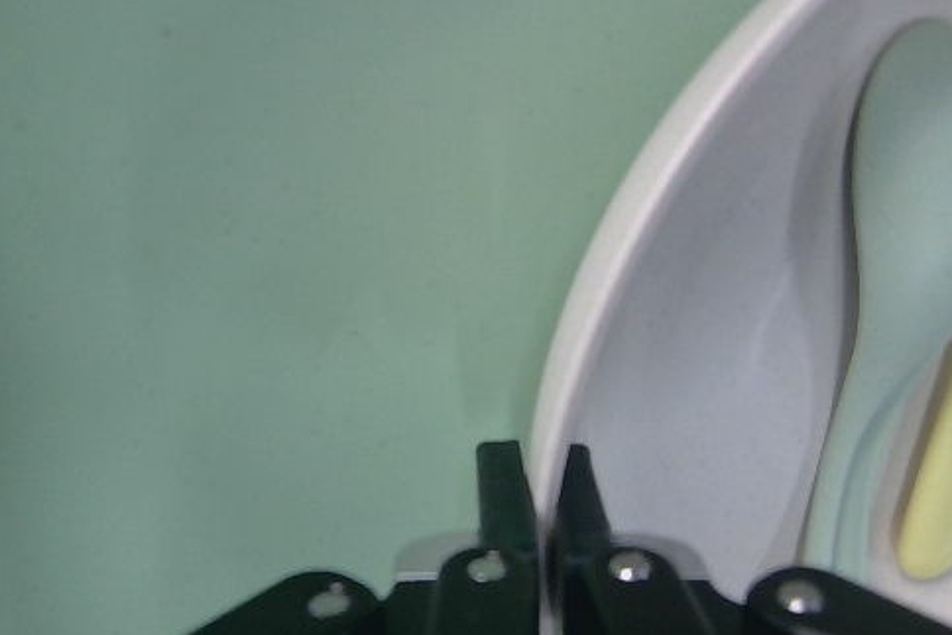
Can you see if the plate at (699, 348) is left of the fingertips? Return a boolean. False
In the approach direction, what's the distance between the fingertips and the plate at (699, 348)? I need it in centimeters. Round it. 2
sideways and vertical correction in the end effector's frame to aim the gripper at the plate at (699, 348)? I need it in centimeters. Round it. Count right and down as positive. (3, -2)
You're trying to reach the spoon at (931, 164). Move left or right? right
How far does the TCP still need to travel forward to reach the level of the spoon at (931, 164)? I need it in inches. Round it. 1
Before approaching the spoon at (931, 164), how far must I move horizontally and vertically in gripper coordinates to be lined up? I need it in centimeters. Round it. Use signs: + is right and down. (7, -6)
